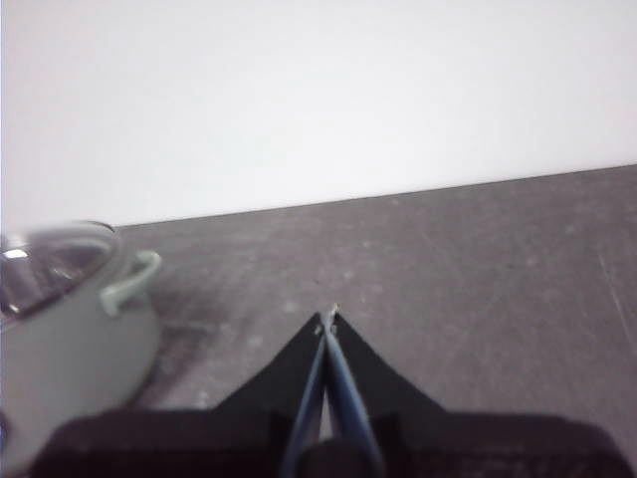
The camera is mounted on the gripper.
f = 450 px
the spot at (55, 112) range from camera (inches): 31
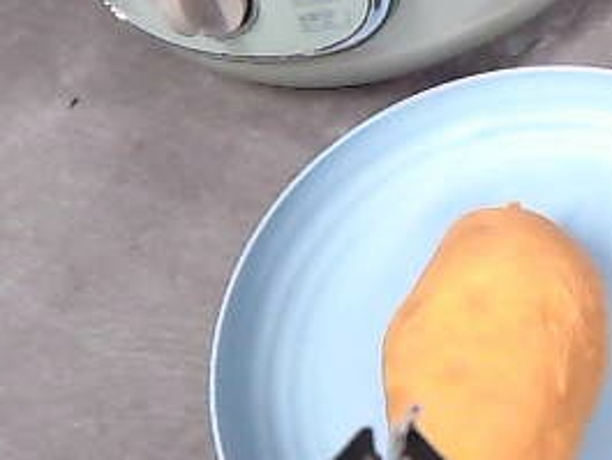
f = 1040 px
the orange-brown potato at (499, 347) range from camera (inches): 11
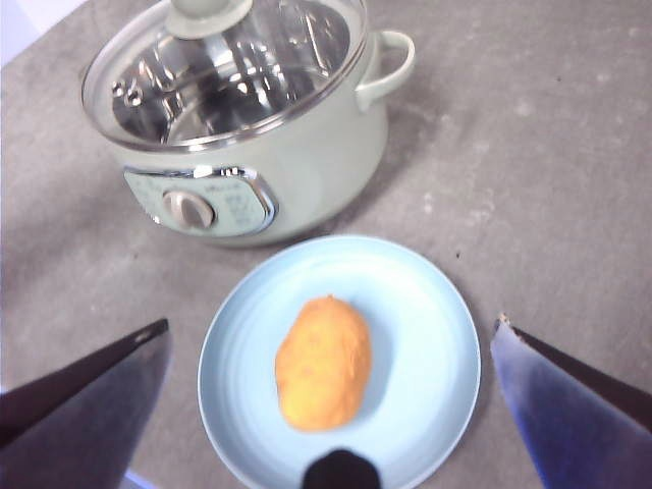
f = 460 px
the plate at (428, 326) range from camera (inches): 14
